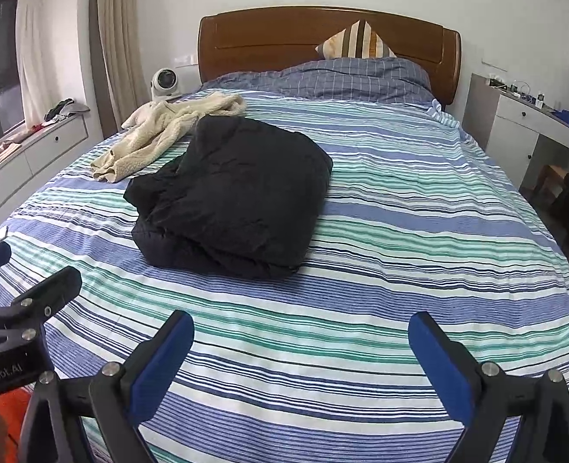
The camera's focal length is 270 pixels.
Comparing the surface at <411, 143> with the surface at <184, 395>, the nearer to the camera is the surface at <184, 395>.
The surface at <433, 207> and the surface at <136, 30> differ in depth, and the closer of them is the surface at <433, 207>.
Seen from the camera, the surface at <354, 197> lies at a depth of 20.6in.
In this image, the depth of the surface at <441, 33> is roughly 46.3in.
The real-world distance between the surface at <441, 33> and the surface at <433, 207> is approximately 63.2in.
The surface at <256, 367> has a depth from the camera of 10.6in.
The surface at <184, 395> lies at a distance from the surface at <411, 143> of about 35.2in.
